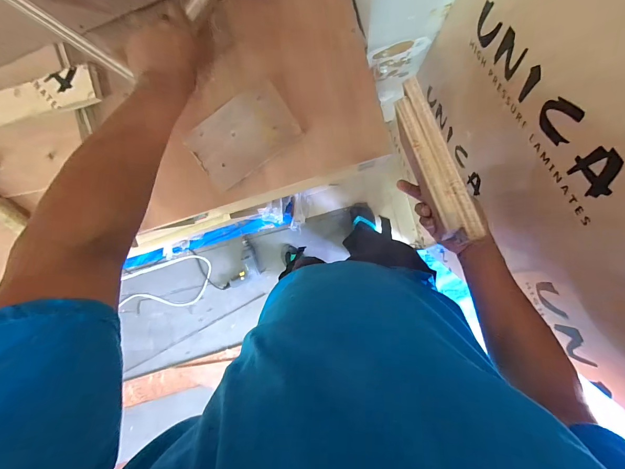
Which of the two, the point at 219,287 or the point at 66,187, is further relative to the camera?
the point at 219,287

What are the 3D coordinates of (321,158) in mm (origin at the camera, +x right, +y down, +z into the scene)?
(19, -147, 559)

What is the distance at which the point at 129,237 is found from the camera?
0.316 meters

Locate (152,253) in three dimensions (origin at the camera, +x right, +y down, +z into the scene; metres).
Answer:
(-0.799, 0.095, 1.492)

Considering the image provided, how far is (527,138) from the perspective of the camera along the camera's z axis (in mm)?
367

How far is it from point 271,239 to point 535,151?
1208 mm

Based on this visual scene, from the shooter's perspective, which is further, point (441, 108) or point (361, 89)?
point (441, 108)

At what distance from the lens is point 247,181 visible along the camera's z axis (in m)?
0.578

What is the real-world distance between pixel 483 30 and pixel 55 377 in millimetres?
590

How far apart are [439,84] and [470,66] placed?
0.551 ft

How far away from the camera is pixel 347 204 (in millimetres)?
1393

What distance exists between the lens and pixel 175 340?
5.465ft

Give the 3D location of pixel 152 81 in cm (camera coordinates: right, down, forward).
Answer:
(-18.8, -18.0, 34.5)

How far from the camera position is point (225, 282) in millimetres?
1526

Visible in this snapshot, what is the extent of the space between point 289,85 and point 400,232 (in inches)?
38.61

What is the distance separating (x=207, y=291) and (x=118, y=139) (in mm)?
1373

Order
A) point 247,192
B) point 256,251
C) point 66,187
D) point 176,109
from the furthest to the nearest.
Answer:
point 256,251 > point 247,192 > point 176,109 > point 66,187

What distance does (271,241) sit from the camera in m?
1.459

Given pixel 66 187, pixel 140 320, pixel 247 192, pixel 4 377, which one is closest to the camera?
pixel 4 377

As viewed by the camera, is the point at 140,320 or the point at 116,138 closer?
the point at 116,138

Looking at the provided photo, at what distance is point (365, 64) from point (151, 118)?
14.98 inches

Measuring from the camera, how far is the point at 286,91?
1.758 ft

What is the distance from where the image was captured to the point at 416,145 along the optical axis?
0.374 meters
